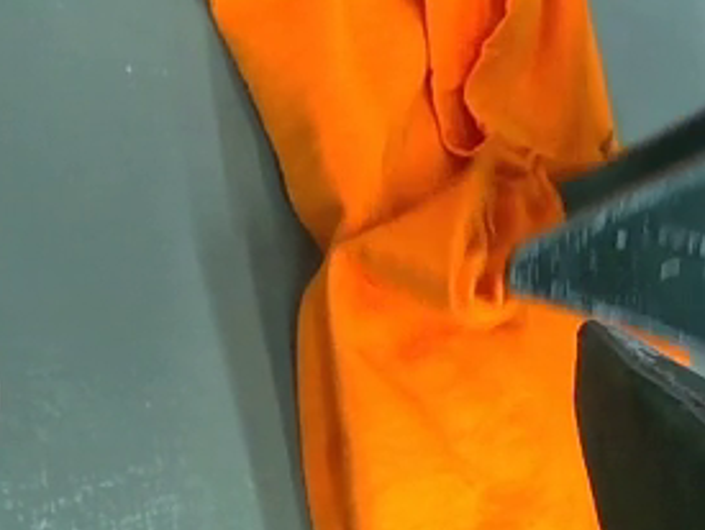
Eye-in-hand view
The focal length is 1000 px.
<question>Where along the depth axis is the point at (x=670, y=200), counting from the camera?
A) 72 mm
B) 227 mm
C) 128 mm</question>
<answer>B</answer>
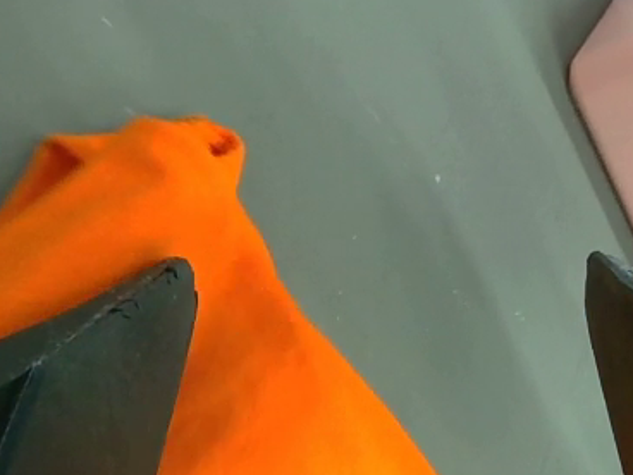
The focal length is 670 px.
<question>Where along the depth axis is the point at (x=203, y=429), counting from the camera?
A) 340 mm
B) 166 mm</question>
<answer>B</answer>
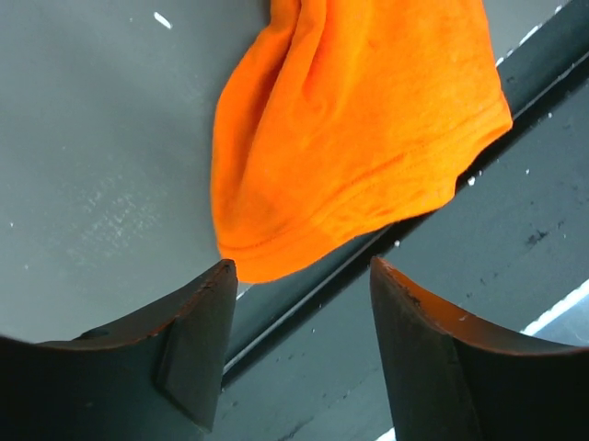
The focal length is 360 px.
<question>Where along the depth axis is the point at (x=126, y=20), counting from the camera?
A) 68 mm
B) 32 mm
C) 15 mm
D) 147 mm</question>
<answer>D</answer>
